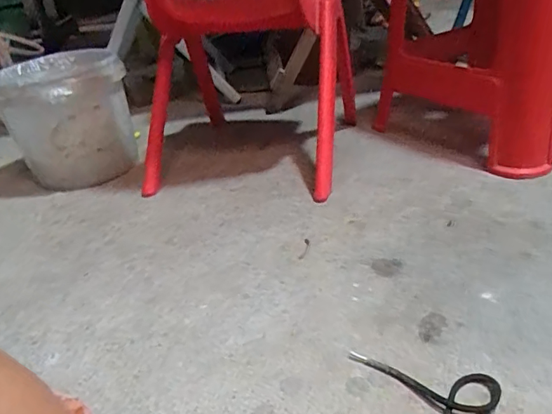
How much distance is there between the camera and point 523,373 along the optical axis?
0.461m

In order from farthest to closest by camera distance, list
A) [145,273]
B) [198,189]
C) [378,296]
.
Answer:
[198,189]
[145,273]
[378,296]

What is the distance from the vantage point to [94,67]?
0.884 m

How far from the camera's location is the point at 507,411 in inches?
16.96

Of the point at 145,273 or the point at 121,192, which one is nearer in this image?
the point at 145,273

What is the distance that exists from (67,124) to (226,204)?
12.04 inches

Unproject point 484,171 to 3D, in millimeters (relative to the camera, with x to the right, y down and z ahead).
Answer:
(339, -58, 796)

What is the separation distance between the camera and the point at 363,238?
689mm

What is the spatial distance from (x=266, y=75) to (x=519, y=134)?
60.5 cm

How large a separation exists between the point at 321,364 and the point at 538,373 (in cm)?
20.7

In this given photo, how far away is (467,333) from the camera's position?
20.17 inches

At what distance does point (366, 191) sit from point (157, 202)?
0.349m

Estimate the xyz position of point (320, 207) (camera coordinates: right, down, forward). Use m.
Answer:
(0.070, 0.001, 0.784)

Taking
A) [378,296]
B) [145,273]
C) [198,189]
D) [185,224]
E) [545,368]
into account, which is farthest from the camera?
[198,189]

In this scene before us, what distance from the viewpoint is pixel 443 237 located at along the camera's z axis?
66.9 centimetres

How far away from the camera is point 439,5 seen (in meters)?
1.451

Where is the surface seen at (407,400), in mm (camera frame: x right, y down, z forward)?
(122, 180, 456)

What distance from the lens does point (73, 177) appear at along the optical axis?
91.0 centimetres

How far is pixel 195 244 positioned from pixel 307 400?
0.321 meters

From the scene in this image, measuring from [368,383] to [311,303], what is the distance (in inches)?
5.09

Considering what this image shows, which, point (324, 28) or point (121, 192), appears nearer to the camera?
point (324, 28)

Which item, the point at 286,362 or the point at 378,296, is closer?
the point at 286,362

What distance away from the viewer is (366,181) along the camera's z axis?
832 mm
